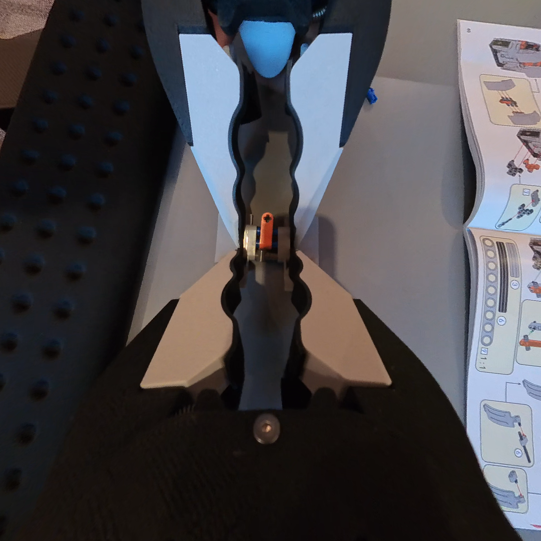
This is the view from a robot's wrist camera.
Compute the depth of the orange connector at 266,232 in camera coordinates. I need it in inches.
5.6 inches

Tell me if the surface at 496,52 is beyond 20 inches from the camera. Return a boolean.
false

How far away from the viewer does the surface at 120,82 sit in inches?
5.9 inches

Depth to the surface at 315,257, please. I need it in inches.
6.3 inches

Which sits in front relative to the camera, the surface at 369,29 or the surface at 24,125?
the surface at 369,29

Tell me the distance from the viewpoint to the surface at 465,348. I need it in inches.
6.0 inches

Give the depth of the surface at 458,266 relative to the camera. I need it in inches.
6.3 inches

